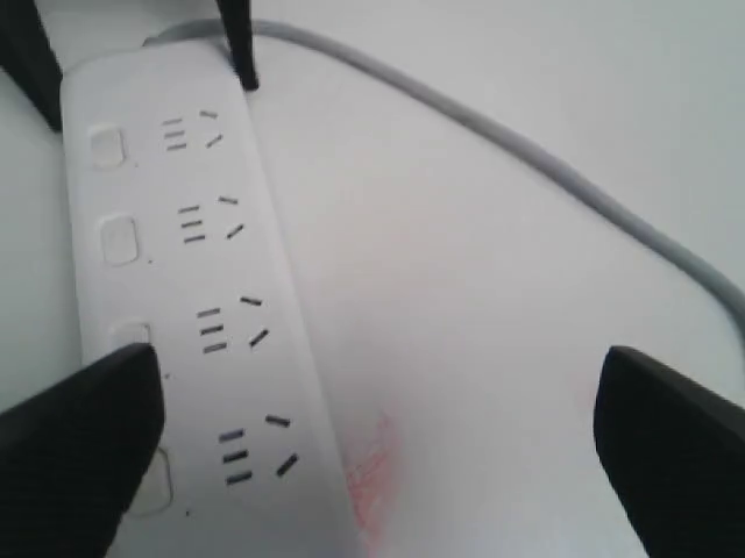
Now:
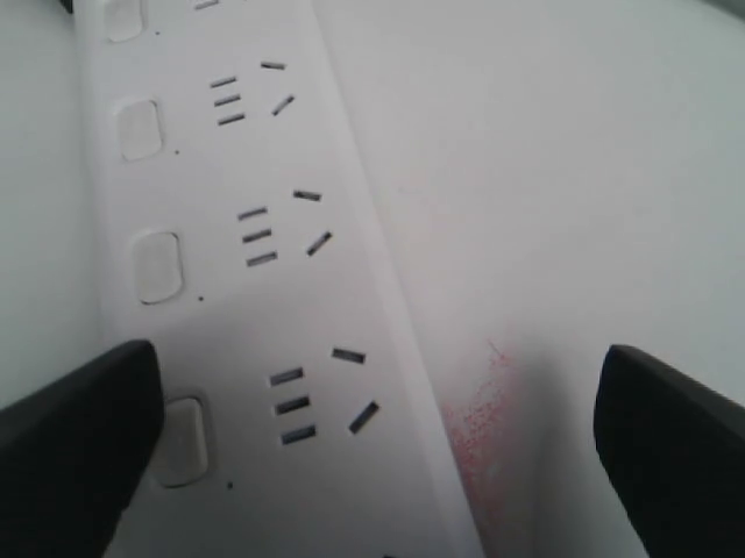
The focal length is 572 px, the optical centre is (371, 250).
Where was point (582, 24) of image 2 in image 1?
[449, 203]
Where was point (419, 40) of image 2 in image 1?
[338, 203]
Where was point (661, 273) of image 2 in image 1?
[491, 384]
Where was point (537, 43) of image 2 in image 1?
[419, 213]
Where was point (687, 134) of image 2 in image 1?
[512, 287]
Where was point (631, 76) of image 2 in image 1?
[479, 243]
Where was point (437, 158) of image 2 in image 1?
[346, 293]
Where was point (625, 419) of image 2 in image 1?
on the gripper
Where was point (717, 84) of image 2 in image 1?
[533, 253]
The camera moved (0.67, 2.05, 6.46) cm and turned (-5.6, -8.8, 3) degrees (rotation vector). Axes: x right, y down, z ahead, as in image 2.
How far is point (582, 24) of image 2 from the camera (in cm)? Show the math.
In image 1: (449, 203)
Lens distortion: small
Corrected for the turn = (449, 203) rotated by (5.6, 8.8, -3) degrees = (539, 137)
Shift in y = 137 − 24 = 113 px
Pixels from centre = 137 − 250 = -113 px
Depth = (focal length × move down − pixels from centre × move ahead) ÷ shift = (572 × 2.05 − (-113) × 6.46) ÷ 113 = (1172.6 − (-729.98)) ÷ 113 = 1902.58 ÷ 113 = 16.8 cm
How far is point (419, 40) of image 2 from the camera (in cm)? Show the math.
In image 1: (338, 203)
Lens distortion: small
Corrected for the turn = (338, 203) rotated by (5.6, 8.8, -3) degrees = (422, 145)
Shift in y = 145 − 40 = 105 px
Pixels from centre = 145 − 250 = -105 px
Depth = (focal length × move down − pixels from centre × move ahead) ÷ shift = (572 × 2.05 − (-105) × 6.46) ÷ 105 = (1172.6 − (-678.3)) ÷ 105 = 1850.9 ÷ 105 = 17.6 cm
